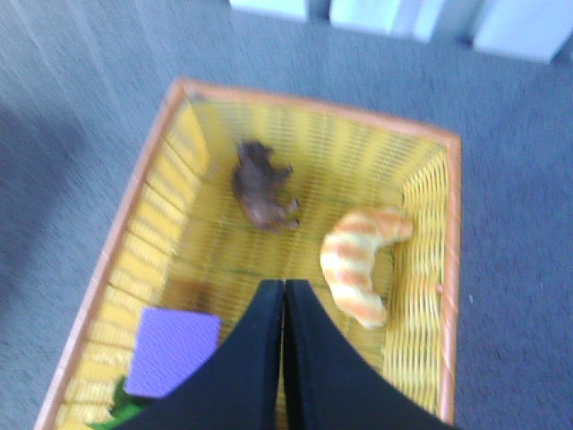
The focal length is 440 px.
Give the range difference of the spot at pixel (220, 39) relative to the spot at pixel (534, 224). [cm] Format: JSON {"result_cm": 9.2}
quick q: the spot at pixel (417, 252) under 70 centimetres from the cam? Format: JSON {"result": true}
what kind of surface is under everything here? plain dark blue-gray surface
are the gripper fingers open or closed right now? closed, or nearly so
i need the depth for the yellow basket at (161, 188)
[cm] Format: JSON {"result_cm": 40.7}
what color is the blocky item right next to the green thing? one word purple
